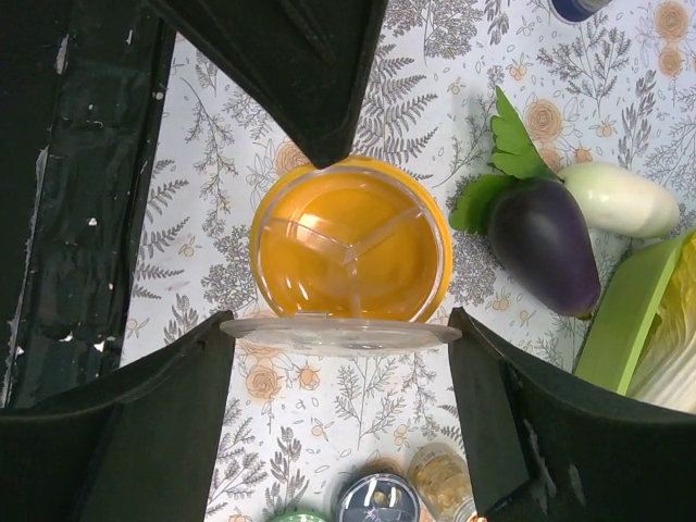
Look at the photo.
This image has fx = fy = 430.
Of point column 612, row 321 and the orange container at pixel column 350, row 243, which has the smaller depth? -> The orange container at pixel column 350, row 243
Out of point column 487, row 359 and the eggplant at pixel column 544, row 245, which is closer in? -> Point column 487, row 359
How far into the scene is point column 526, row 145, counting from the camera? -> 36.5 cm
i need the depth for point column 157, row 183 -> 34.0 cm
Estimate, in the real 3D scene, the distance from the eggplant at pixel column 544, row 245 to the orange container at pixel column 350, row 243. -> 21.8 cm
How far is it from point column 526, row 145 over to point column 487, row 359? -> 31.3 cm
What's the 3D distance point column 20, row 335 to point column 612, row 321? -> 49.4 cm
